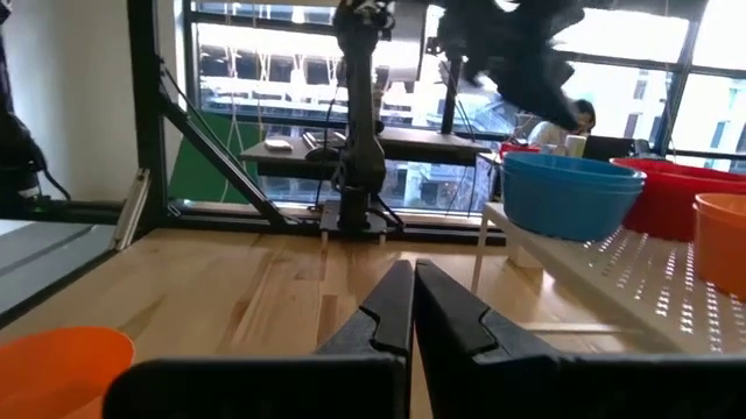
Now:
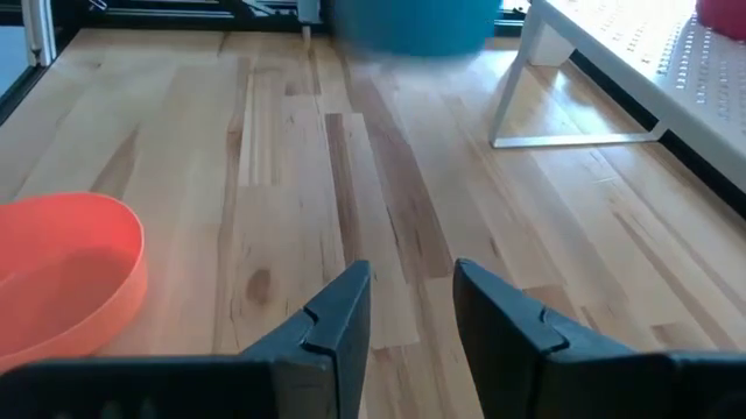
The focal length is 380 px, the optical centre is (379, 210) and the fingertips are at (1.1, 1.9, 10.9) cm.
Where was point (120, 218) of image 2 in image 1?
[118, 348]
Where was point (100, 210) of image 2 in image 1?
[105, 340]
